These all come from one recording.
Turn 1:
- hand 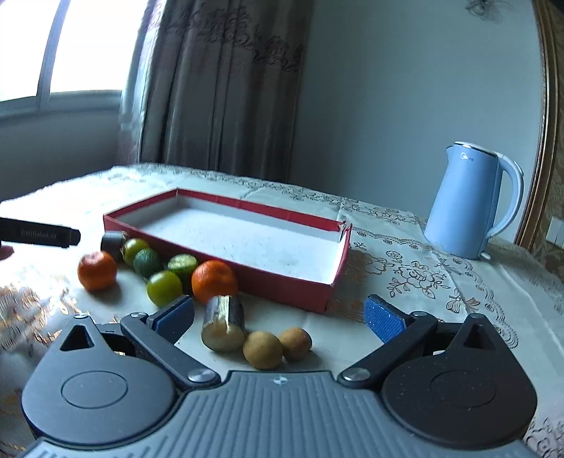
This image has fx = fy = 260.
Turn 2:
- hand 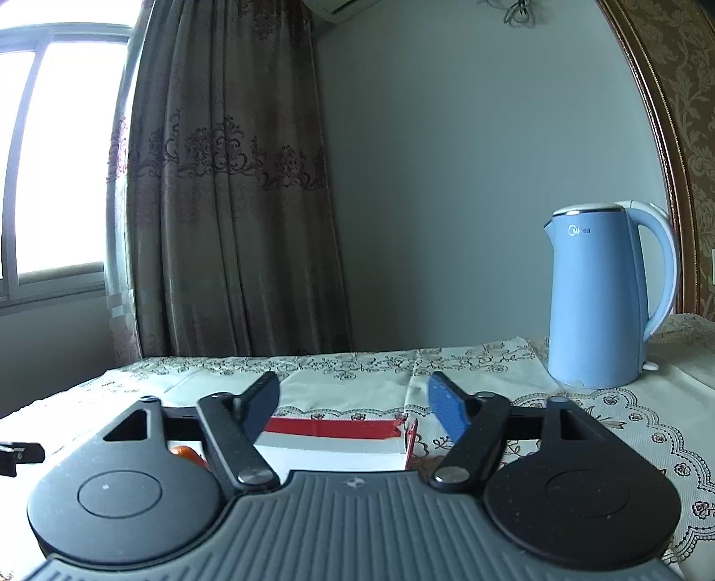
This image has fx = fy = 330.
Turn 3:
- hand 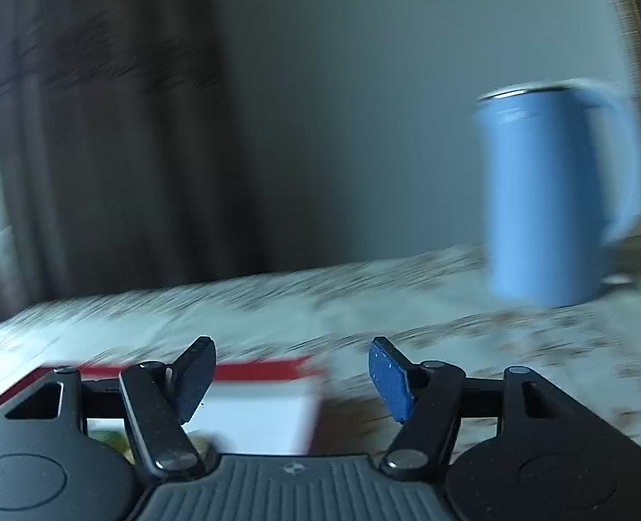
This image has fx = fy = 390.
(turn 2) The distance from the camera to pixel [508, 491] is 4.9 centimetres.
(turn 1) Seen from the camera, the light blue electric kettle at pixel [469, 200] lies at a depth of 42.2 centimetres.
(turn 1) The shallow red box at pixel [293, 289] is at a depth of 24.7 centimetres.
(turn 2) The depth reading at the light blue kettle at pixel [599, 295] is 32.5 centimetres.
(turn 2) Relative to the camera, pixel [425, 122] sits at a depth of 107.2 centimetres.
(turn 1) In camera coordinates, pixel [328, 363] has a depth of 19.5 centimetres.
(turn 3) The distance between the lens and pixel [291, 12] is 107.0 centimetres.
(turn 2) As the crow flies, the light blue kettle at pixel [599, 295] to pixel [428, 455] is 27.5 centimetres.
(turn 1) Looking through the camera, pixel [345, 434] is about 3.8 centimetres away.
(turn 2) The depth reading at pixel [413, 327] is 123.6 centimetres.
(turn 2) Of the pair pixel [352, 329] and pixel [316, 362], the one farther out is pixel [352, 329].
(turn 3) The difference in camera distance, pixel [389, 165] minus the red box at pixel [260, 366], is 78.2 centimetres.
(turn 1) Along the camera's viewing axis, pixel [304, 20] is 112.2 centimetres out.
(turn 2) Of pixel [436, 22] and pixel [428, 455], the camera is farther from pixel [436, 22].
